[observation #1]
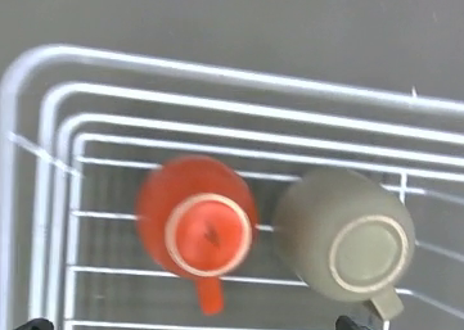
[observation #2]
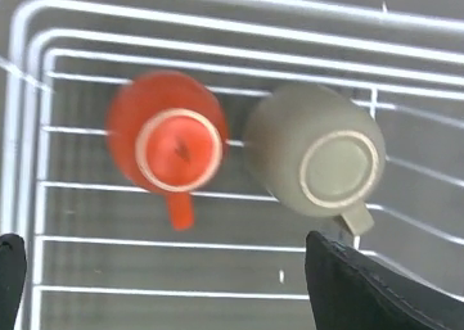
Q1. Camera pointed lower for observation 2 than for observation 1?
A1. yes

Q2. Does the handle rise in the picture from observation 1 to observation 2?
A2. yes

